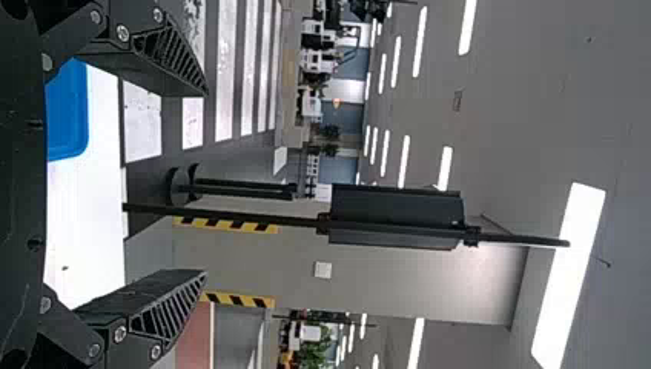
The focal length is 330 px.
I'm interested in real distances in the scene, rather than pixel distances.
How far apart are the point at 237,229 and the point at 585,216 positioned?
7.347ft

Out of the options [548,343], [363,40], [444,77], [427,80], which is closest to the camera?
[548,343]

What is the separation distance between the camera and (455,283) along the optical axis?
97.69 inches

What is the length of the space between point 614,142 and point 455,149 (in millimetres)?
2206

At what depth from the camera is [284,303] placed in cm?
254.5

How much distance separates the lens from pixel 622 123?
175.7 cm

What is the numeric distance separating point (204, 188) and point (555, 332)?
2.54 m

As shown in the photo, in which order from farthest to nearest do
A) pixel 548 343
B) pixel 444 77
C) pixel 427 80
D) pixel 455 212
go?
pixel 427 80, pixel 444 77, pixel 548 343, pixel 455 212

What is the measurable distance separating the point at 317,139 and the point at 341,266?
8282 millimetres

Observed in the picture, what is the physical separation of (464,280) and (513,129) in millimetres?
1328

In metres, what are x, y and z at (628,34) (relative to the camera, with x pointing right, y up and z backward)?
(1.621, 0.794, -1.769)

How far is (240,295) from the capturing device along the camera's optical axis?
2.54 meters

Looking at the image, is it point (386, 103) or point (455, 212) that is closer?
point (455, 212)

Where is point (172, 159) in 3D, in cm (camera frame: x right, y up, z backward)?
(-108.5, 16.6, -234.1)

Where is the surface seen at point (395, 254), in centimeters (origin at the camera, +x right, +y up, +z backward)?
(51.0, -53.1, -245.3)

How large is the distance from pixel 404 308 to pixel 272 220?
142.7 cm

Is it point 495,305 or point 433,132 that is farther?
point 433,132

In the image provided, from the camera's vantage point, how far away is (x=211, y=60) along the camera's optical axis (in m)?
2.88

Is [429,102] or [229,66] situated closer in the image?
[229,66]

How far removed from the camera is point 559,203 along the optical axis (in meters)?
2.17

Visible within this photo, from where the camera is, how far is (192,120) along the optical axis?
8.554 ft

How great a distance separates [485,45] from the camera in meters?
3.40

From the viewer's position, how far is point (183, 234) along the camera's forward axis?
2.45 metres
